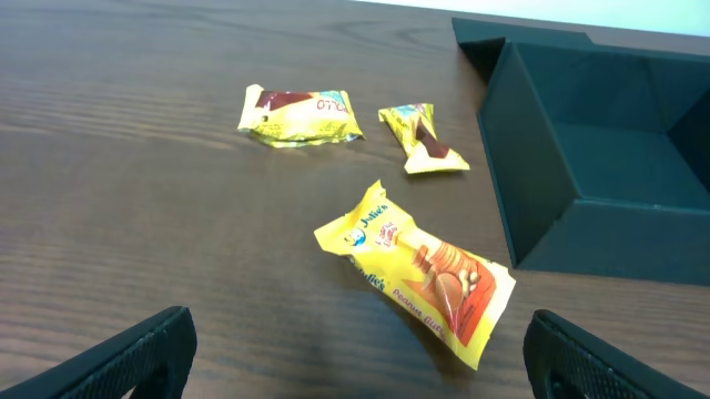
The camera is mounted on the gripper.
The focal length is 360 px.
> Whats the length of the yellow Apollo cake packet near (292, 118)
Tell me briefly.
The real-world length of the yellow Apollo cake packet near (292, 118) comes to approximately 9.5 centimeters.
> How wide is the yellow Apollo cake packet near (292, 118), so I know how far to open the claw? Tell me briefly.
To grasp the yellow Apollo cake packet near (292, 118), the gripper must open about 4.6 centimeters.
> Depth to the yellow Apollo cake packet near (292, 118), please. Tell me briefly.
The distance from the camera to the yellow Apollo cake packet near (292, 118) is 29.9 centimeters.
